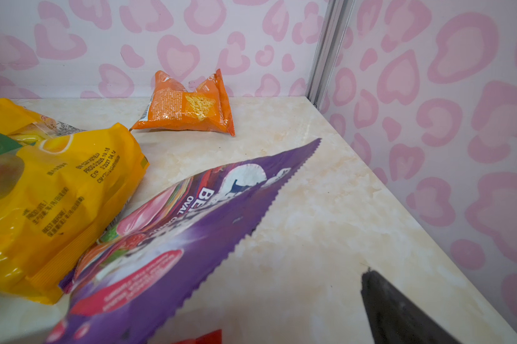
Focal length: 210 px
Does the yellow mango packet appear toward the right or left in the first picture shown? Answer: left
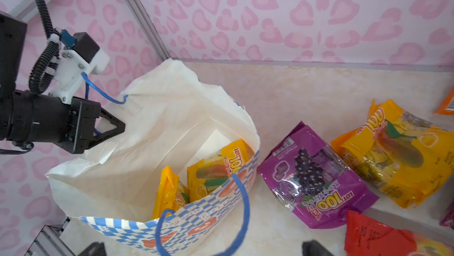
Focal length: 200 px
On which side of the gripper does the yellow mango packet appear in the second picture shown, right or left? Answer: right
